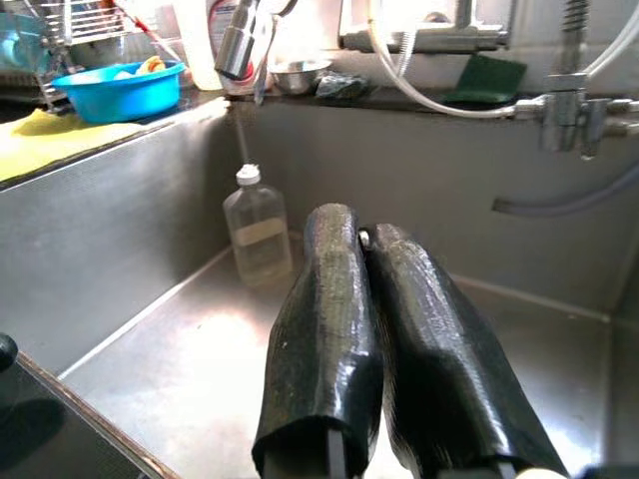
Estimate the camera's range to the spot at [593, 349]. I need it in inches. 16.5 inches
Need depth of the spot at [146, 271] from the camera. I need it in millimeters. 521 millimeters
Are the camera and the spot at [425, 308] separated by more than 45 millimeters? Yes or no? yes
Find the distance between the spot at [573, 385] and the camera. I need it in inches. 15.3 inches
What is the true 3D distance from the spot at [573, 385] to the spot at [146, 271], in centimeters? 50.6 centimeters
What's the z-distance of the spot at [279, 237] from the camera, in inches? 21.6 inches
